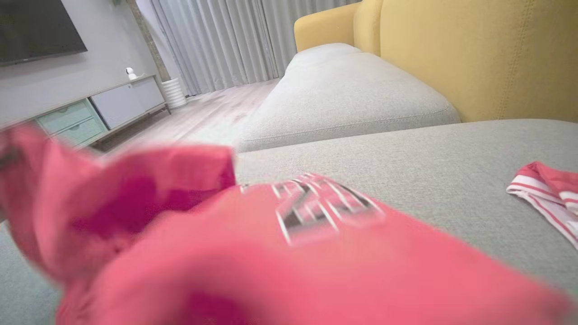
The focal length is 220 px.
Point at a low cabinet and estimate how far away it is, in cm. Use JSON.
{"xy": [90, 113], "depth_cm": 188.1}
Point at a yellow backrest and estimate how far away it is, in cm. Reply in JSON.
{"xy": [474, 59], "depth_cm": 45.3}
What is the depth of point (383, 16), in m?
1.160
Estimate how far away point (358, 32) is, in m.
1.914
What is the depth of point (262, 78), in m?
3.486
